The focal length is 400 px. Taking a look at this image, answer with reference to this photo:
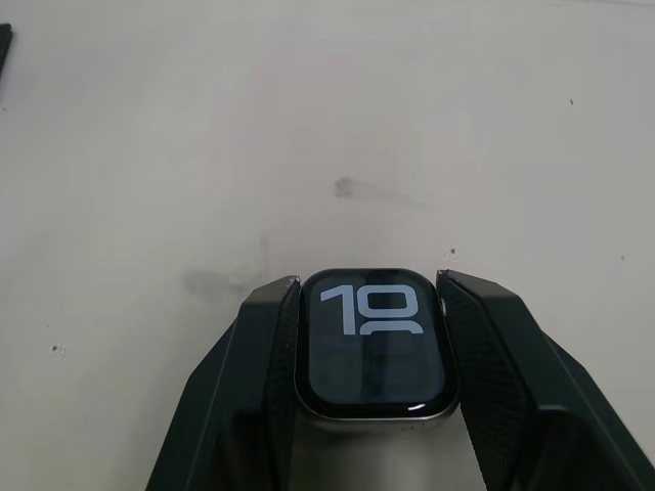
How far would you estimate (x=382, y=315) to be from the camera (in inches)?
3.54

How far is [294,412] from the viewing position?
0.083 metres

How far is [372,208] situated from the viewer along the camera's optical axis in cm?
12.3

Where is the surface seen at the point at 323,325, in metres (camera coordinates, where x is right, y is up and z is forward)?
(-0.001, -0.017, 0.089)

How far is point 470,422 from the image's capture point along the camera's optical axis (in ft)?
0.262

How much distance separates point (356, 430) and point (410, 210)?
0.067m

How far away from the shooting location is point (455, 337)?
0.287ft

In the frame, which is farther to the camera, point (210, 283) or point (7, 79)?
point (7, 79)

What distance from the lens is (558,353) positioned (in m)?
0.064

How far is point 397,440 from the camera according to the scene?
0.296 ft

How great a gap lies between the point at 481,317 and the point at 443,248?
43mm

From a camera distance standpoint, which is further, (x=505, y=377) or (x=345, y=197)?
(x=345, y=197)

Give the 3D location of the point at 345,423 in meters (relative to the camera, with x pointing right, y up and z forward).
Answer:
(0.003, -0.035, 0.079)

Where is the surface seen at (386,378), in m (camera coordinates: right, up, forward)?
(0.012, -0.027, 0.081)

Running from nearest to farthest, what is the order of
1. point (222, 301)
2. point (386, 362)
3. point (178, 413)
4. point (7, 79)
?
point (178, 413), point (386, 362), point (222, 301), point (7, 79)

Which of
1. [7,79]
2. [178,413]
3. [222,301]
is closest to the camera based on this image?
[178,413]

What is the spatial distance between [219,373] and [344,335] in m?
0.031

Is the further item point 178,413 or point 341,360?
point 341,360

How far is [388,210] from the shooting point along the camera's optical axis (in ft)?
0.402

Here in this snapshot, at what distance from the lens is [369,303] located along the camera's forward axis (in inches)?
3.61

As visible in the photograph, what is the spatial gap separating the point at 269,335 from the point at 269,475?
22mm

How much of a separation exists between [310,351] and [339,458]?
0.025 m
